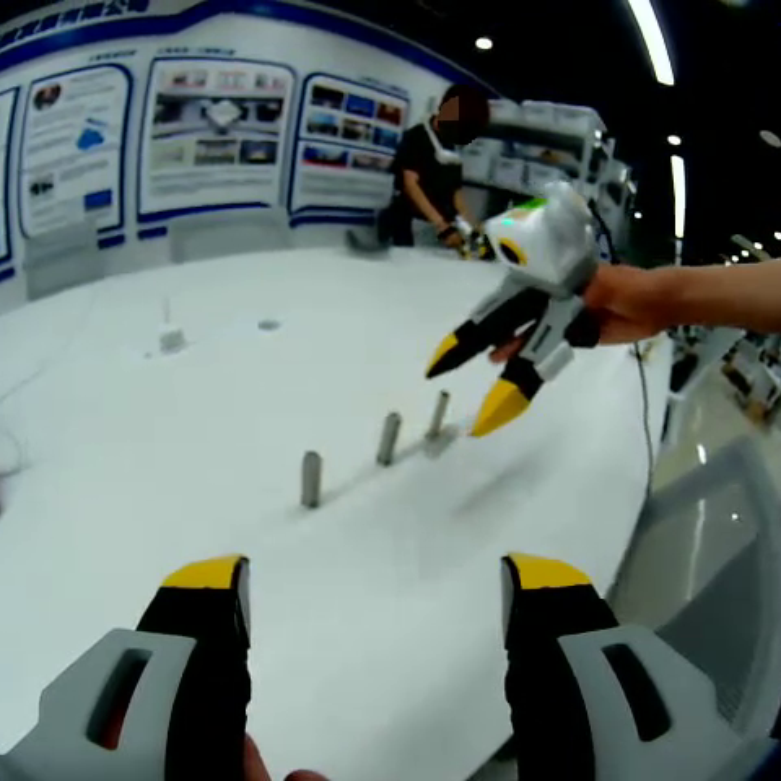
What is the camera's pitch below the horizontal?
32 deg
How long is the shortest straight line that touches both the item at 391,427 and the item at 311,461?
3.0 inches
